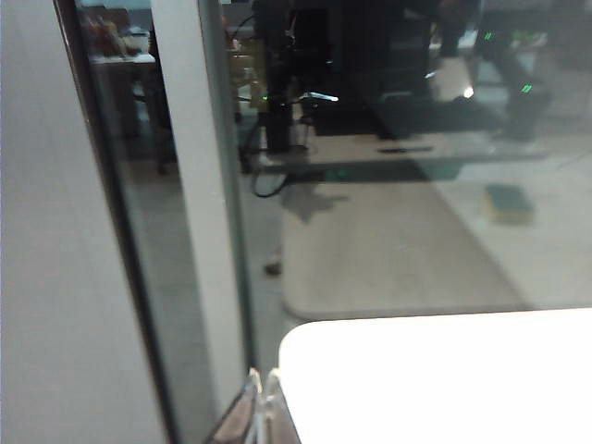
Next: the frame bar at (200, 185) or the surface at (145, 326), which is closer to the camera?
the frame bar at (200, 185)
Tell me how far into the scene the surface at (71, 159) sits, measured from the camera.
roughly 396 millimeters
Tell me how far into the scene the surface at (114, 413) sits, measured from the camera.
roughly 545 millimeters
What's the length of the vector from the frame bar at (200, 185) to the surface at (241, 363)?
roughly 217 millimeters
